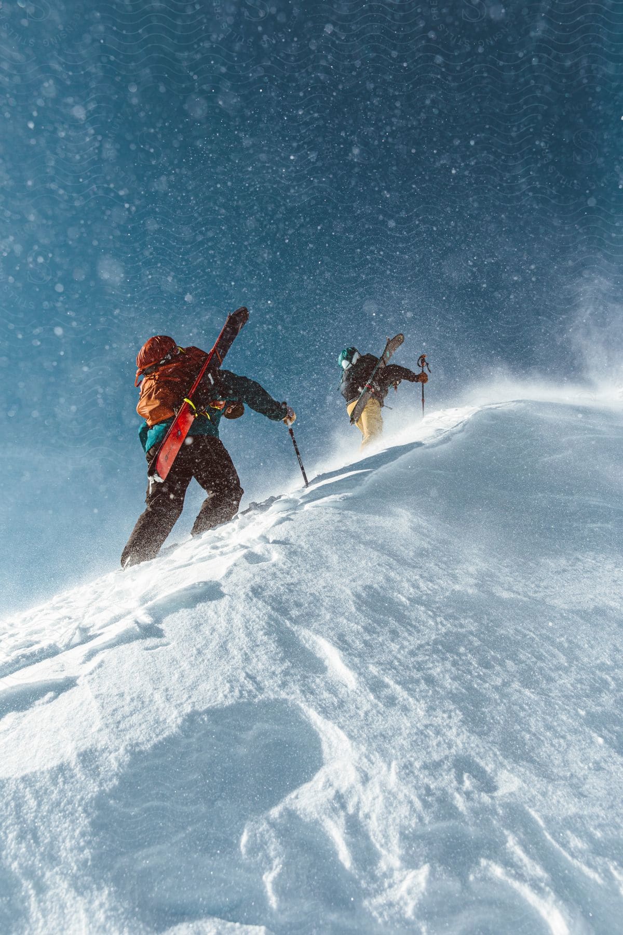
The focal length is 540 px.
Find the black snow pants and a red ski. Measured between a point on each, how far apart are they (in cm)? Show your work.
Black snow pants: at (174, 491), depth: about 425.0 cm
Red ski: at (187, 406), depth: about 423.5 cm
Gap across the image: about 66.7 cm
Depth gap = 425.0 - 423.5 = 1.5 cm
Distance = sqrt(gap across the image^2 + depth gap^2) = sqrt(66.7^2 + 1.5^2) = 66.7 cm
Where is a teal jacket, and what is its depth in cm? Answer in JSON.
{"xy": [213, 417], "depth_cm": 448.1}
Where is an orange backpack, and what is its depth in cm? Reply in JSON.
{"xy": [169, 385], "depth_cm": 422.1}
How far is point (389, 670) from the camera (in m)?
2.079
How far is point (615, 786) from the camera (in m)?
1.771
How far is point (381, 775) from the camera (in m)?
1.762
